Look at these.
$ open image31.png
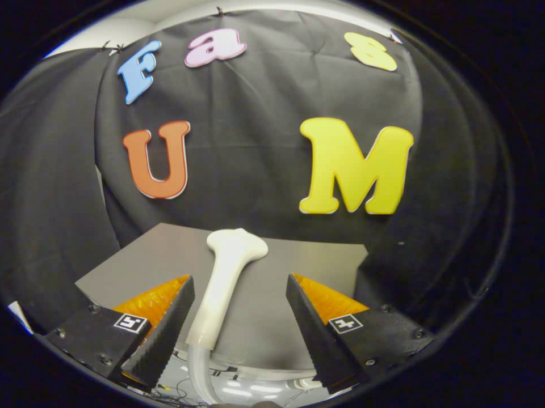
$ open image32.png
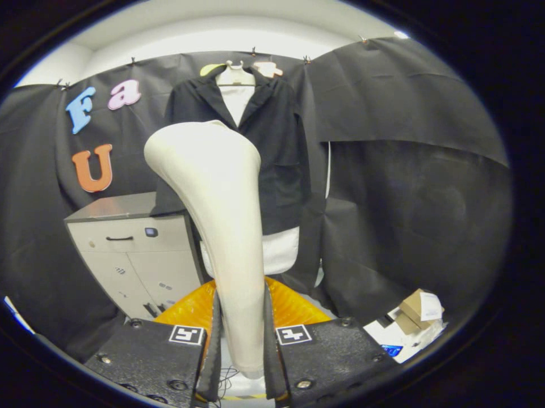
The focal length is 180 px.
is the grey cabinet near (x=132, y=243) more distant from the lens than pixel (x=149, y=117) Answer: no
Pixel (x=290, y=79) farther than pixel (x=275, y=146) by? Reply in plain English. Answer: Pixel (x=290, y=79) is 430 mm farther back.
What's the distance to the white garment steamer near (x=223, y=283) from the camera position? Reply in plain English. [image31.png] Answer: 206 mm.
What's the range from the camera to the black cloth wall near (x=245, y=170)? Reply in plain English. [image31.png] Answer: Approximately 495 mm.
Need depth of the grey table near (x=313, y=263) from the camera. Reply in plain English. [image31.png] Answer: Around 303 mm.
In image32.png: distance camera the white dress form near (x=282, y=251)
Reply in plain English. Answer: Around 633 mm.
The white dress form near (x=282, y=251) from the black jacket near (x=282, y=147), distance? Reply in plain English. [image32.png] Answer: roughly 405 mm
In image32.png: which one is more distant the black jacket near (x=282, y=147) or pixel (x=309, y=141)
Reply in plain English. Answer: It would be pixel (x=309, y=141).
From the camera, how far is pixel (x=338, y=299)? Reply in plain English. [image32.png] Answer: It's roughly 1174 mm from the lens.
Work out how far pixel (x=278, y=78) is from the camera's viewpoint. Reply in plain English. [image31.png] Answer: Maybe 403 mm.
